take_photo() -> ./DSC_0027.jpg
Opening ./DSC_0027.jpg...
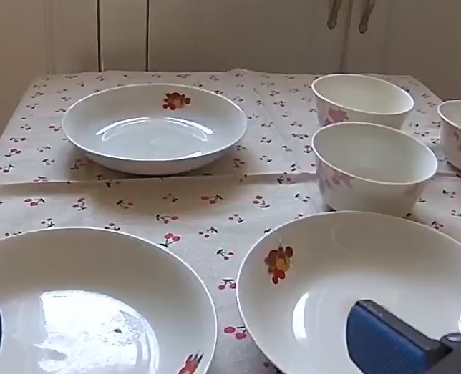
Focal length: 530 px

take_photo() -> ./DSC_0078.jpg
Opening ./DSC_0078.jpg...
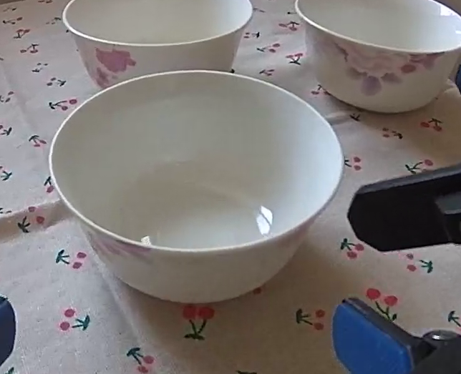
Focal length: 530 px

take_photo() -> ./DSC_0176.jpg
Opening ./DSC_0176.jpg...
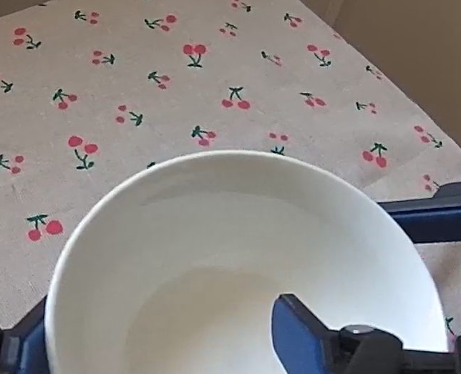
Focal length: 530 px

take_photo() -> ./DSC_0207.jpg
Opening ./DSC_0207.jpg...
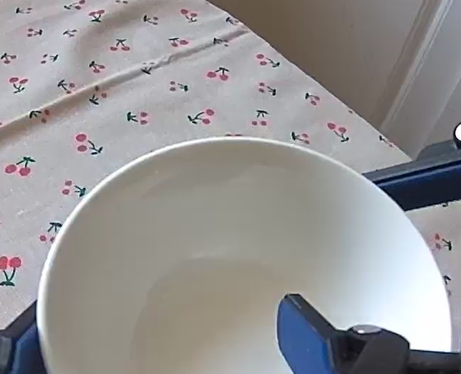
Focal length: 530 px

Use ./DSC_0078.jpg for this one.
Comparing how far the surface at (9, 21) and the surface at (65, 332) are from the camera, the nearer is the surface at (65, 332).
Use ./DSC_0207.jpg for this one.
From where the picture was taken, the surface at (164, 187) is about 16.1 cm away.
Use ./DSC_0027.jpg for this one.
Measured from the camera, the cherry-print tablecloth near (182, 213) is 43.7 cm away.
